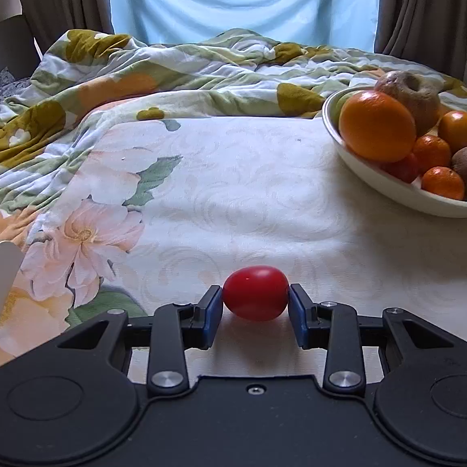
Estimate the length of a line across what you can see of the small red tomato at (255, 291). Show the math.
Physical size ≈ 2.7 cm
Opposite edges: (253, 320), (257, 265)
Size in the image = √((257 - 253)² + (320 - 265)²) = 55 px
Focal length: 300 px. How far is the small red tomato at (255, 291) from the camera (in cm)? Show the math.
Distance = focal length × physical size / size in the image = 300 × 2.7 / 55 = 14.7 cm
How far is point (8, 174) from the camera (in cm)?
55.2
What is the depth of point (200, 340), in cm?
10.3
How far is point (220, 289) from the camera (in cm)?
13.9
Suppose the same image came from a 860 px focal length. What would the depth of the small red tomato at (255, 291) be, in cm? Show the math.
Distance = focal length × physical size / size in the image = 860 × 2.7 / 55 = 42.2 cm
